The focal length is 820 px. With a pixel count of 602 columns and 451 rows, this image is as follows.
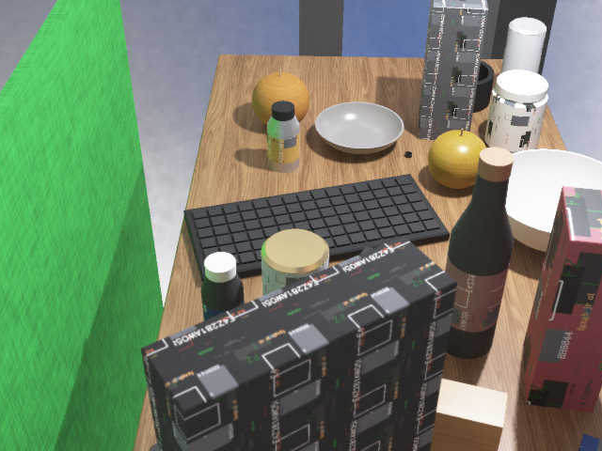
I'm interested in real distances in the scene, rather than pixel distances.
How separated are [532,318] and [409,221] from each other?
232 mm

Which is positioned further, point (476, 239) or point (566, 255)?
point (476, 239)

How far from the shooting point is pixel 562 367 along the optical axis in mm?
758

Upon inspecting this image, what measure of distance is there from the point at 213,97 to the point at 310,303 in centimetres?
81.3

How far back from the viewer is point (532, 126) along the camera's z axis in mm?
1105

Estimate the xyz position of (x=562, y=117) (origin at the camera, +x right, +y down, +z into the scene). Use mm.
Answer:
(904, -372, 2813)

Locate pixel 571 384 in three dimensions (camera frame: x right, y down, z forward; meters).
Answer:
(0.255, 0.151, 0.769)

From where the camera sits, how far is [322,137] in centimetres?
112.9

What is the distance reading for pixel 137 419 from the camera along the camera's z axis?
4.988 feet

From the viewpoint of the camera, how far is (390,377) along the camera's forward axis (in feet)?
1.753

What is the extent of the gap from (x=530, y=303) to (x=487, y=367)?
0.377 feet

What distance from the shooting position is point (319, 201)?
102.7 centimetres

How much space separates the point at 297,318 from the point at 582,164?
661 millimetres

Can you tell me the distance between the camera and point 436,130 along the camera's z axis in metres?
1.159

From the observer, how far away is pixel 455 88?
111.6 cm

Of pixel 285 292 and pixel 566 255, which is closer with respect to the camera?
pixel 285 292

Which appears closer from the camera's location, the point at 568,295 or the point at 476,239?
the point at 568,295
